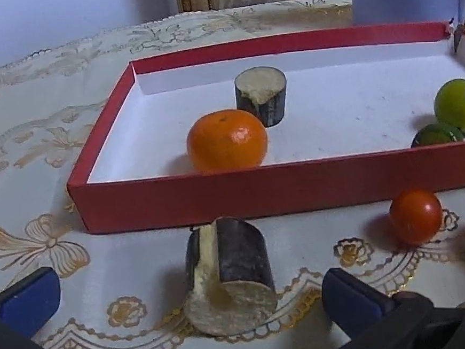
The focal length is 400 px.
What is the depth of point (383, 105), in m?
0.265
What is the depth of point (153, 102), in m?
0.342
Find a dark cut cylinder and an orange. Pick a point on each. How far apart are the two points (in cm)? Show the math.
Dark cut cylinder: at (260, 87), depth ≈ 25.0 cm
Orange: at (230, 138), depth ≈ 21.0 cm
Gap in the image plane ≈ 4.4 cm
Depth gap = 25.0 - 21.0 = 4.0 cm
Straight-line distance = sqrt(gap in the image plane^2 + depth gap^2) = sqrt(4.4^2 + 4.0^2) = 5.9 cm
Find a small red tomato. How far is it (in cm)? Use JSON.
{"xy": [417, 210], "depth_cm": 15.3}
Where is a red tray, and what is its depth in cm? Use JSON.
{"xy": [361, 90], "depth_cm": 28.8}
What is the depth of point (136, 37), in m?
0.554
